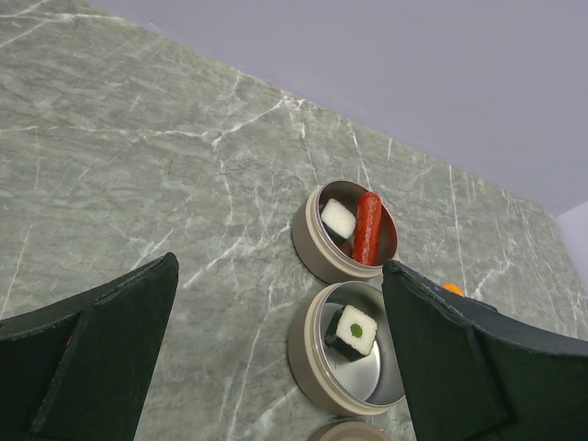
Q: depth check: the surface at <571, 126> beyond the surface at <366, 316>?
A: Yep
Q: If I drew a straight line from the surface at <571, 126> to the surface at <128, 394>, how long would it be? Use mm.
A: 786 millimetres
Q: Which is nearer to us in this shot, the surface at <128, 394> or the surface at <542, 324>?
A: The surface at <128, 394>
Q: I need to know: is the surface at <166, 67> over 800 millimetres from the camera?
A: Nope
